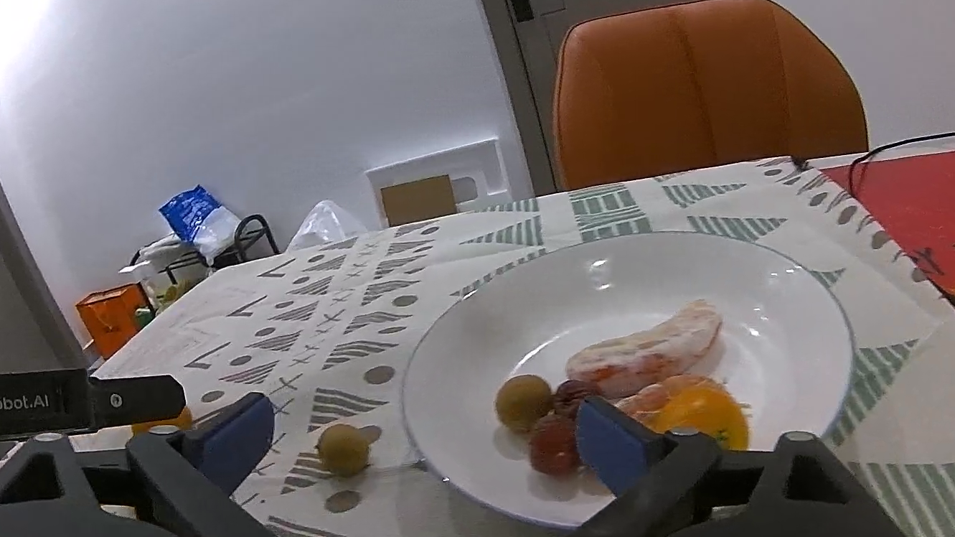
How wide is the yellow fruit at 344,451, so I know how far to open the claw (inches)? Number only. 1.1
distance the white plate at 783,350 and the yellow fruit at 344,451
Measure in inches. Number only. 8.6
